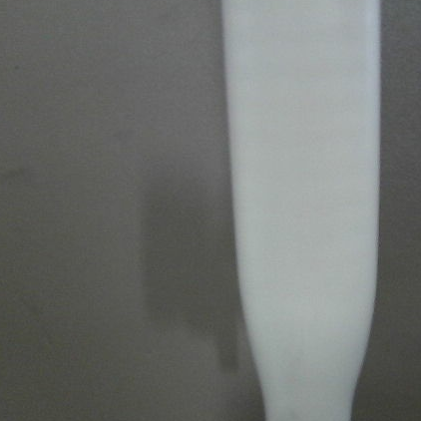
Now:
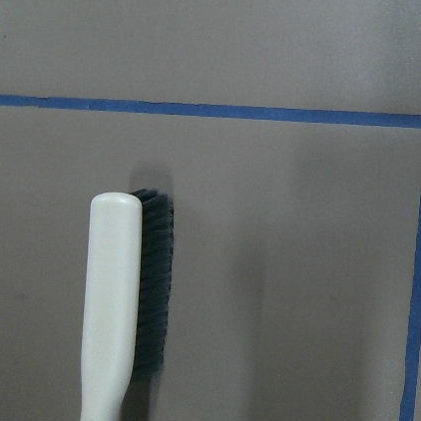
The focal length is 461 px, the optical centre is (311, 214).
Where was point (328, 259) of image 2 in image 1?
out of view
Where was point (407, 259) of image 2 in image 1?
out of view
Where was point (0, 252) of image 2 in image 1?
out of view
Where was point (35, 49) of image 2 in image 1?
out of view
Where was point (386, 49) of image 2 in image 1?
out of view
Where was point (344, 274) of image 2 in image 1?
out of view
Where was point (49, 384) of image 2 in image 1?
[113, 347]
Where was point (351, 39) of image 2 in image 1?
out of view
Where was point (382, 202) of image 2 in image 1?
out of view
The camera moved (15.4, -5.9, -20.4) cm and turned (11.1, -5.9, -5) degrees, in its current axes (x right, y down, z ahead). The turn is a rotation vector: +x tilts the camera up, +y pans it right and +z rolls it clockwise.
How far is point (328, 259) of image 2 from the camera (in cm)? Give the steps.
Match in image 1: out of view, so can't triangulate
Depth by eye: about 35.2 cm
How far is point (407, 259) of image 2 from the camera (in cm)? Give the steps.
Match in image 1: out of view, so can't triangulate
Depth by eye: about 34.1 cm
